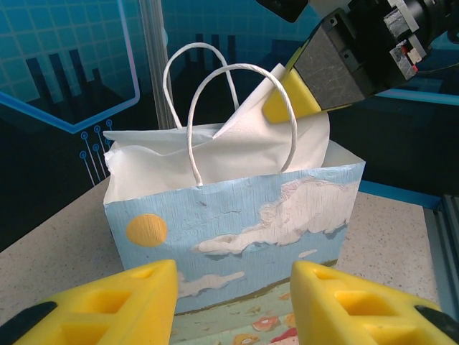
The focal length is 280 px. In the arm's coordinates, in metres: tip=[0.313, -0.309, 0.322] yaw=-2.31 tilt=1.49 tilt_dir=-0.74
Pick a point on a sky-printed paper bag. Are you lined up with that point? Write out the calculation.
Sky-printed paper bag: pixel (237, 216)
Going straight down, the gripper lands: below the image
Gap right in the image ≈ 0.002 m
Gap up in the image ≈ 0.112 m
Image right, in the arm's axes = (cos(yaw), sin(yaw)) = (cos(-2.31), sin(-2.31)) = (-0.674, -0.739)
Image up, in the arm's axes = (-sin(yaw), cos(yaw)) = (0.739, -0.674)
Move = gap right × image right + gap up × image up = 0.002 × (-0.674, -0.739) + 0.112 × (0.739, -0.674) = (0.081, -0.077) m
New position = tip + move = (0.313, -0.309) + (0.081, -0.077) = (0.394, -0.386) m
Length of the move = √(0.081² + (-0.077)²) = 0.112 m
Lined up (within 0.02 m)? 0.112 ≥ 0.02, so no
